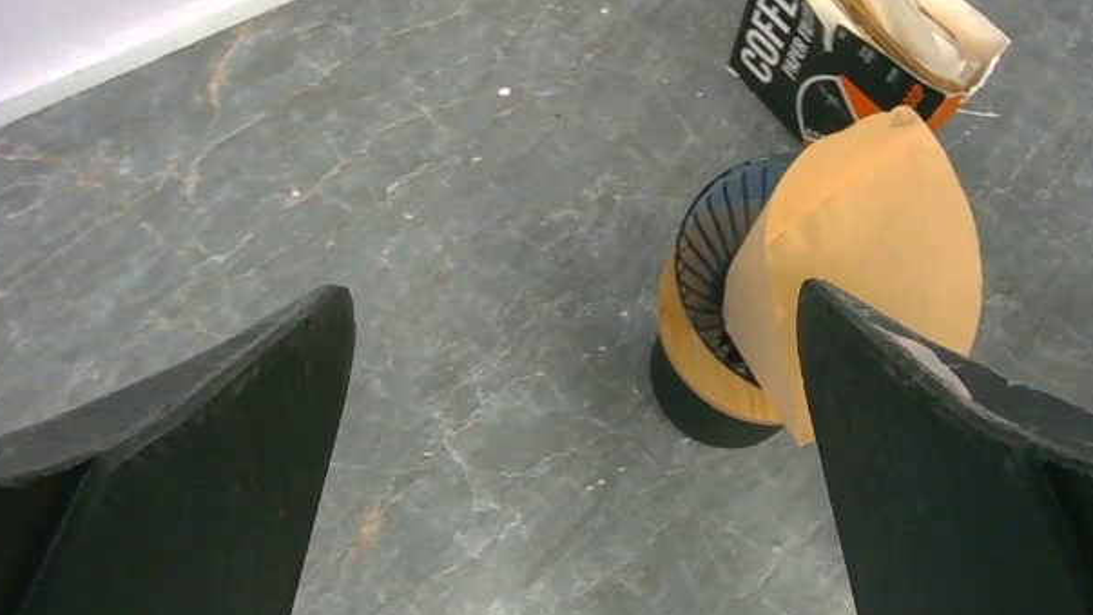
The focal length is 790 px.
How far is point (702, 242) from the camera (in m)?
0.303
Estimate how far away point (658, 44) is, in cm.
56.6
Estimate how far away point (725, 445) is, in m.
0.451
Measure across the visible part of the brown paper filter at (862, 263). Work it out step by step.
Physical size ≈ 9.8 cm
Edges: (731, 337), (966, 205)
Apparent size = √((966 − 731)² + (337 − 205)²) = 270 px
